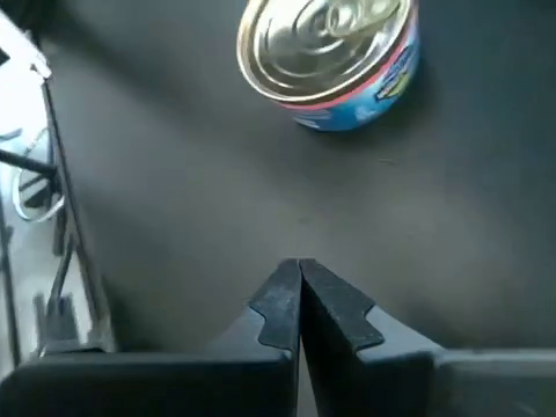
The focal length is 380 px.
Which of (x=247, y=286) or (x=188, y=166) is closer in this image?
(x=247, y=286)

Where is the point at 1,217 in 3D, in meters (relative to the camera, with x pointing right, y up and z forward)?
(-1.479, -0.046, 1.943)

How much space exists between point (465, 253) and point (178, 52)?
0.832 ft

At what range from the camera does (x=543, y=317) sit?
150 mm

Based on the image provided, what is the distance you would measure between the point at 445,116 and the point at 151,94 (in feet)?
0.73

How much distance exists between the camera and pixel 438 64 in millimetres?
195

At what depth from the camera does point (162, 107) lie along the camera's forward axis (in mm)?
292

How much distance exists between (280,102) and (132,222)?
156mm

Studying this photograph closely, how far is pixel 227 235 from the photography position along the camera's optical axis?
23.1 cm

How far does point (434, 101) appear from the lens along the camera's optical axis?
19.1 cm

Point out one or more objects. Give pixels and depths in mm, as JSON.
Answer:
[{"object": "tin", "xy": [335, 52], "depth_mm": 174}]

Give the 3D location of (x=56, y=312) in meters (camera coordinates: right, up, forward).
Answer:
(-0.147, -0.069, 0.242)

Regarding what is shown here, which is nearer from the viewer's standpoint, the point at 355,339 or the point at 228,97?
the point at 355,339

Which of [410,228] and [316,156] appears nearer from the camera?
[410,228]

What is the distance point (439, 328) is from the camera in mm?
166

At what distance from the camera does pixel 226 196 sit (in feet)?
0.79

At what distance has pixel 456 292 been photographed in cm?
16.6

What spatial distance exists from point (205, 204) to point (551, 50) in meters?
0.20
